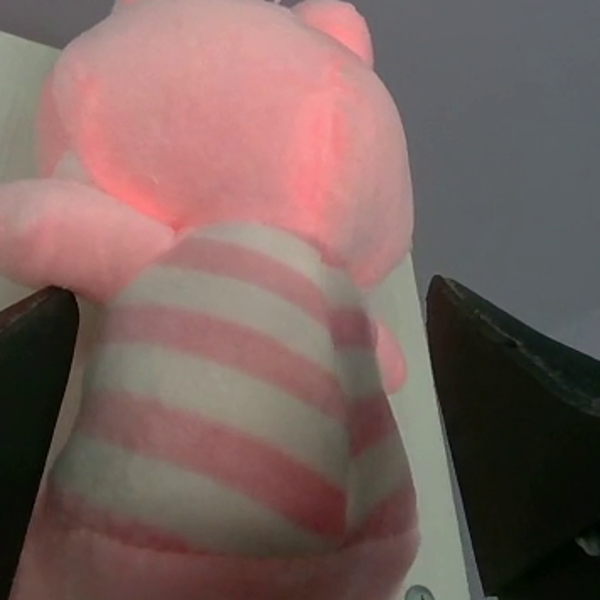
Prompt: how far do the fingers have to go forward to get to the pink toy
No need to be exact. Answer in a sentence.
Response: I'd say 6 mm.

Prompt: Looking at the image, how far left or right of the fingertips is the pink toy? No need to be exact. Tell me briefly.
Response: Looks like 5 mm to the left.

